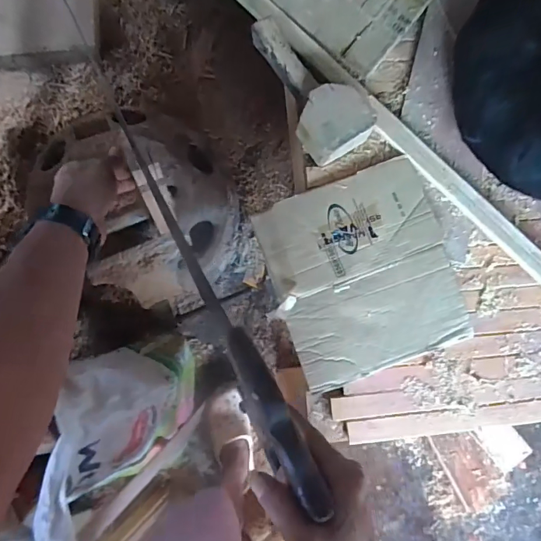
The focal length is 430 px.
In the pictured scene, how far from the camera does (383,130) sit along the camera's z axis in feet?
2.92

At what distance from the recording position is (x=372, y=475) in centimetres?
127.1

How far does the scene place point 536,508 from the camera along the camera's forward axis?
4.190ft

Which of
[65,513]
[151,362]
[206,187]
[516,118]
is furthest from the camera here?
[206,187]

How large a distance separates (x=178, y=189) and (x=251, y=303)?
0.40 m

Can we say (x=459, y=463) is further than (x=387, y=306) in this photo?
Yes

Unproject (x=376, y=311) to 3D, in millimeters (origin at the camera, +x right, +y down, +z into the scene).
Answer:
(210, 81, 847)

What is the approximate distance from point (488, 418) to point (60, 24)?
154.3cm

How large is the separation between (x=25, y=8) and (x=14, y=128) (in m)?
0.38

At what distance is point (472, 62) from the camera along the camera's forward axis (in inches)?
33.43

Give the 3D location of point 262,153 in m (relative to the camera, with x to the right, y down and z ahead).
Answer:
(-0.026, -0.363, 1.327)

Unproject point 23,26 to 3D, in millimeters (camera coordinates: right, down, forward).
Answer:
(-738, -728, 1280)

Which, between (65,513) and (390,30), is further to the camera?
(390,30)

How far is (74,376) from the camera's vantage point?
0.72 metres

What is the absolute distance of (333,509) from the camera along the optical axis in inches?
12.94

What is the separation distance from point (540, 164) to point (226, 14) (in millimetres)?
1058

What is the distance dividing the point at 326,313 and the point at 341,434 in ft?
0.76

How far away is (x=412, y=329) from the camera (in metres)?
0.85

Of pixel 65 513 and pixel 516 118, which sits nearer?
pixel 65 513

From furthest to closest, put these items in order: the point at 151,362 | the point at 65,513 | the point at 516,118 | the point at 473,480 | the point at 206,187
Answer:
the point at 473,480, the point at 206,187, the point at 151,362, the point at 516,118, the point at 65,513

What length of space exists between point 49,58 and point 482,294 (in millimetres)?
1346

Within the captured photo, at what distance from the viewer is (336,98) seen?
0.84 meters

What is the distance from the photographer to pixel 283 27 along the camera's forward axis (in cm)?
86.0
